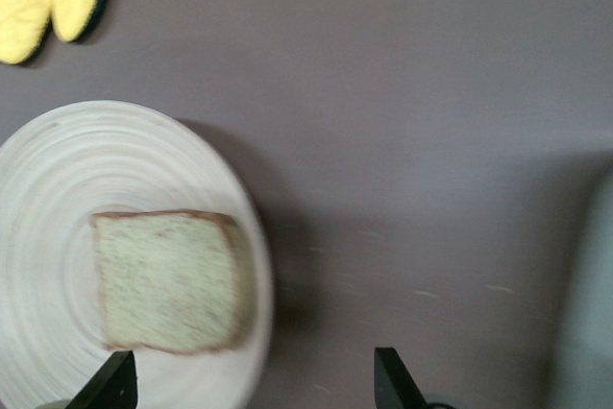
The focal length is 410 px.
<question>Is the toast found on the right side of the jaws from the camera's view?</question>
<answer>no</answer>
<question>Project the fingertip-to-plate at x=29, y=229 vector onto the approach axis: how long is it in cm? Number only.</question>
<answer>21.7</answer>
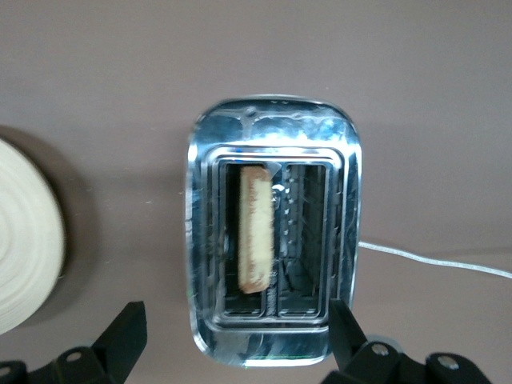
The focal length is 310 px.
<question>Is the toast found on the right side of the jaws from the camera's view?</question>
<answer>yes</answer>
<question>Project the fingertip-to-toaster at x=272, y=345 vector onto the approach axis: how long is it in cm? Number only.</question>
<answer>11.2</answer>
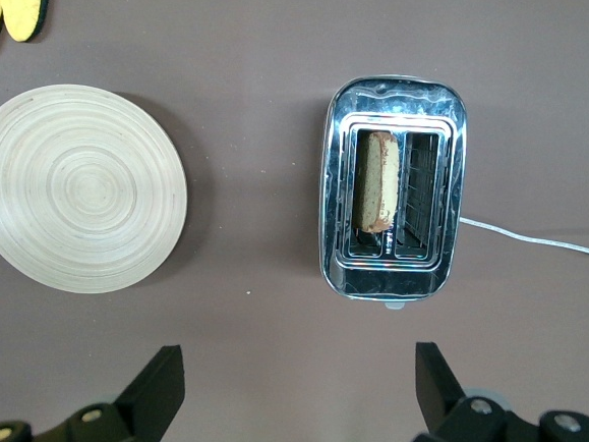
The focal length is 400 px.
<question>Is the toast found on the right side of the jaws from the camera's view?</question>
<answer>yes</answer>
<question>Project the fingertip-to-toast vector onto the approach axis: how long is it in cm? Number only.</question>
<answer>24.0</answer>
